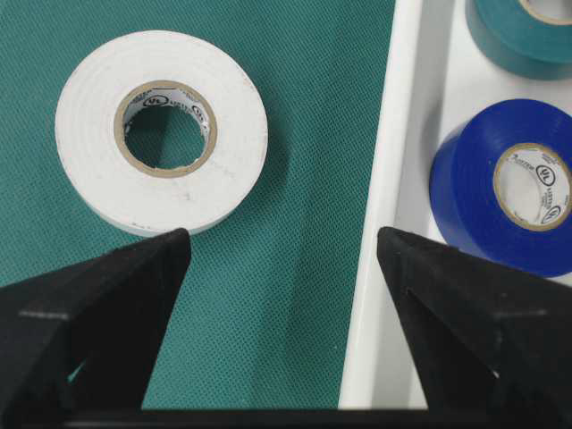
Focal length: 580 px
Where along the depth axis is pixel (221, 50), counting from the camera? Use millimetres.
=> 217 millimetres
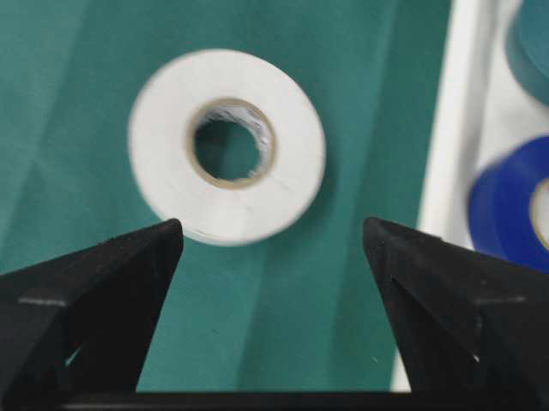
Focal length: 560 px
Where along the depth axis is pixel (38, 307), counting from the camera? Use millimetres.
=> 87 millimetres
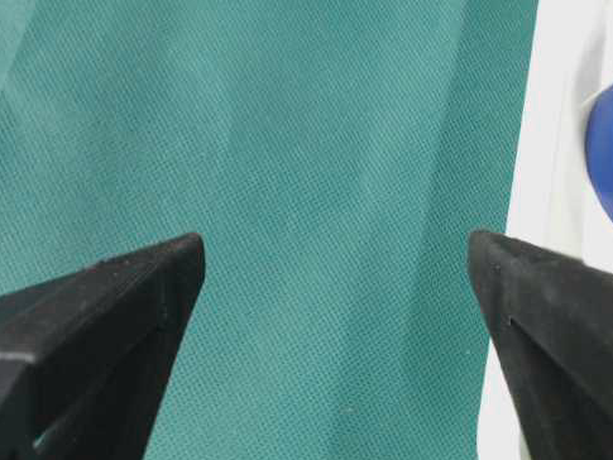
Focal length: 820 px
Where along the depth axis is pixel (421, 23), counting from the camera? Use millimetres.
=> 275 millimetres
